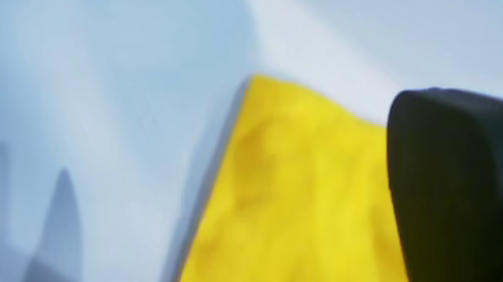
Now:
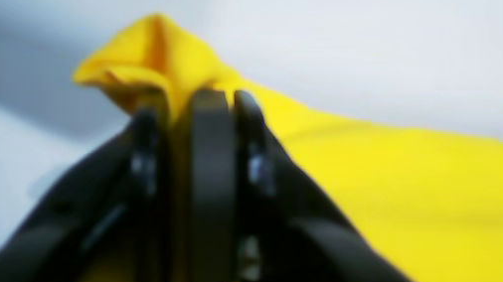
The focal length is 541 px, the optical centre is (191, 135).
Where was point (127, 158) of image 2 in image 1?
on the gripper
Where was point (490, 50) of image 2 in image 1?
out of view
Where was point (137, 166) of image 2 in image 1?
on the gripper
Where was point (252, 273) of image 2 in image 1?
on the gripper
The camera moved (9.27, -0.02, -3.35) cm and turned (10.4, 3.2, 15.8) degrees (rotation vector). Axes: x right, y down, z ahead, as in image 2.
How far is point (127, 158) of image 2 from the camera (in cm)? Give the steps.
In image 1: it moves with the camera, so can't triangulate
Depth by eye: about 9.6 cm
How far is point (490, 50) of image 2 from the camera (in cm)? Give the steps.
In image 1: out of view, so can't triangulate
Depth by eye: about 20.6 cm
